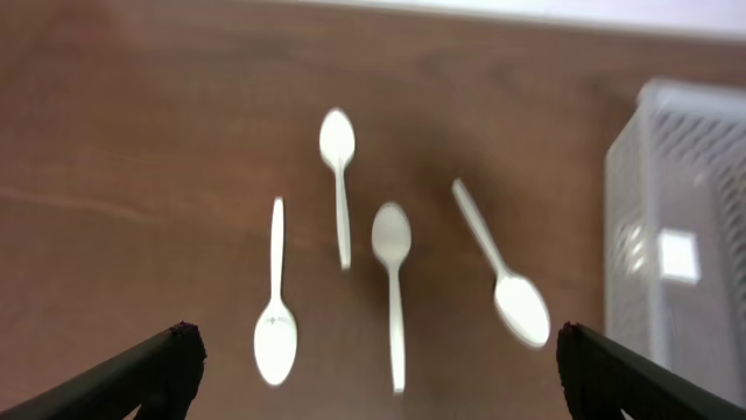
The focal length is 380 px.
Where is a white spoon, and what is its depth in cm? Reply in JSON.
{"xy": [275, 333], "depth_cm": 33.1}
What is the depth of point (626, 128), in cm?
35.0
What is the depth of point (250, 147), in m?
0.419
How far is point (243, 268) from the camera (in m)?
0.359
